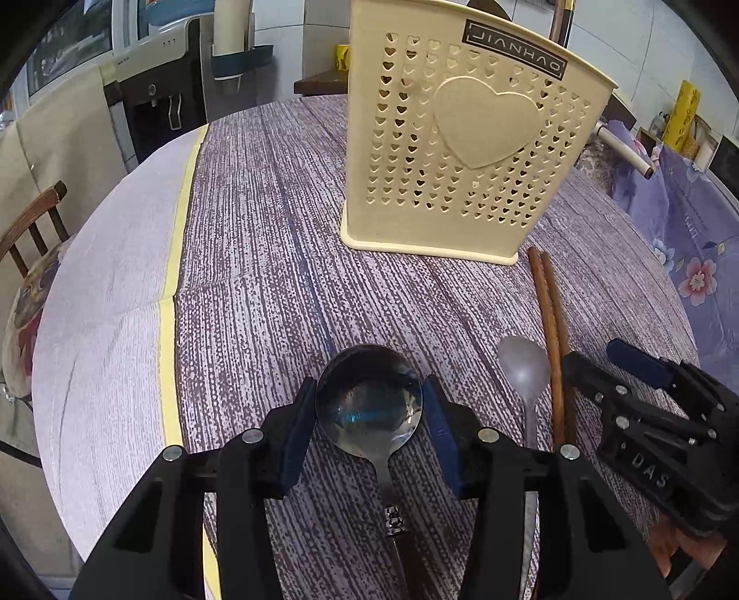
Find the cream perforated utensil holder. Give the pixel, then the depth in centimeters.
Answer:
(467, 153), 12.1 centimeters

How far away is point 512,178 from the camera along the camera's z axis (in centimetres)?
13.3

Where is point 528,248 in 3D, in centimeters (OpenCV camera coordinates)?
(12.7, -5.0, 20.0)

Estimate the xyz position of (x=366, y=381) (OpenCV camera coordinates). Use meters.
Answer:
(-0.001, 0.027, 0.108)

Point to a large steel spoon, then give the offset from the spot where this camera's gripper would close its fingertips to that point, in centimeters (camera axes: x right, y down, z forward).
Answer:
[368, 400], offset (0.0, 0.0, -2.5)

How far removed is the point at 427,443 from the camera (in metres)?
0.117

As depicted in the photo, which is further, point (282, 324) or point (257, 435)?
point (282, 324)

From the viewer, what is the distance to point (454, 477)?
6.7cm

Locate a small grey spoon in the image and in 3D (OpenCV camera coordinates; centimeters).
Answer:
[524, 365], at (8.8, 3.1, 14.2)

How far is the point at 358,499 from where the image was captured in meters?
0.100

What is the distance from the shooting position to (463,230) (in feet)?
0.553

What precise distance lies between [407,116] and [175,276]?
0.168 meters

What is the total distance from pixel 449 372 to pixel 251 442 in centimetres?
10.1

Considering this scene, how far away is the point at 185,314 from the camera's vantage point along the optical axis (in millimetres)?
141

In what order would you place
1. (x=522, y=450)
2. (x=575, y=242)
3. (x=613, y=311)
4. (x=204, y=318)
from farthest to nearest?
(x=575, y=242) → (x=613, y=311) → (x=204, y=318) → (x=522, y=450)

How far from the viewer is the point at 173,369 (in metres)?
0.121

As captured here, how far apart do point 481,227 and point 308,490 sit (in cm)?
17.4

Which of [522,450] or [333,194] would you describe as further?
[333,194]

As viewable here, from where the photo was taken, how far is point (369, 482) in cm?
10.5

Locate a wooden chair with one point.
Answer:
[33,222]

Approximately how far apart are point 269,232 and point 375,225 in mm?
75
